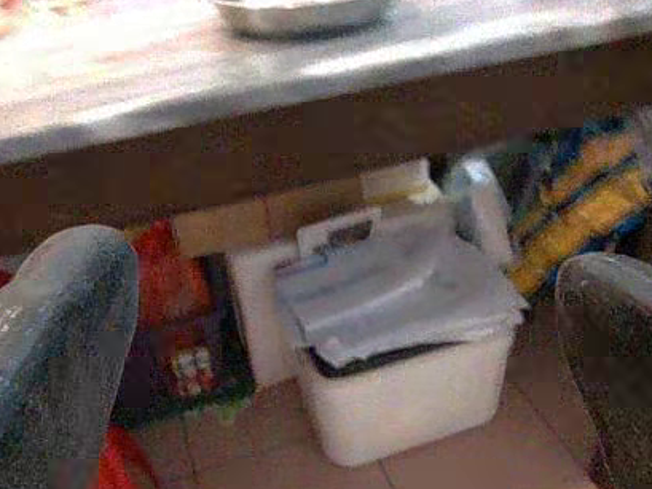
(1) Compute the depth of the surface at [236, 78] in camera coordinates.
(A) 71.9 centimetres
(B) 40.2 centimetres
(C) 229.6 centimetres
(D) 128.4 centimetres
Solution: (B)
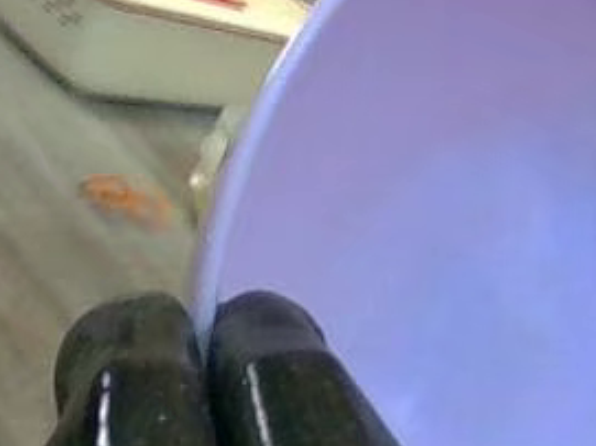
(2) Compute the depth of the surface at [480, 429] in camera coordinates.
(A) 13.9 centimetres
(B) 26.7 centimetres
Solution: (A)
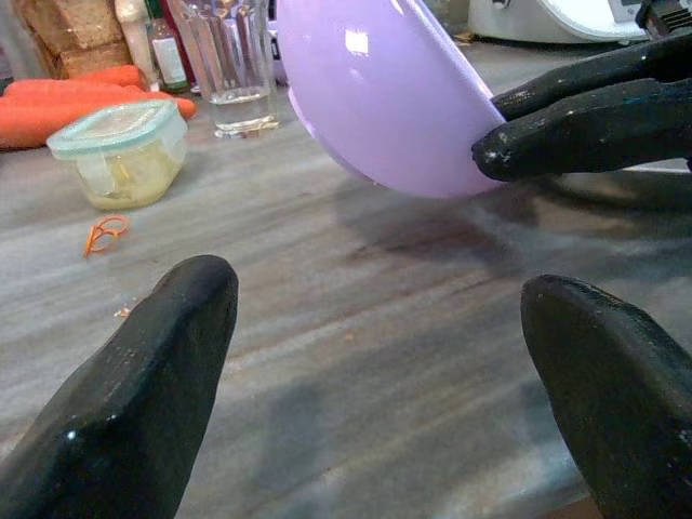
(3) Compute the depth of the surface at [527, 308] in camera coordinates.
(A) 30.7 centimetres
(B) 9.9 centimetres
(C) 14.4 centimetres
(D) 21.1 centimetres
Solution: (B)
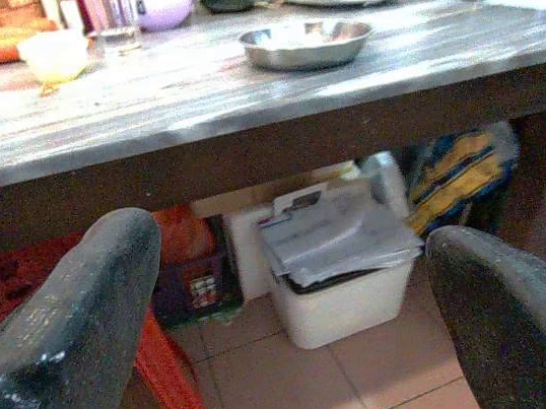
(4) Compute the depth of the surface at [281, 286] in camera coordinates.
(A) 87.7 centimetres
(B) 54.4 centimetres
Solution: (A)
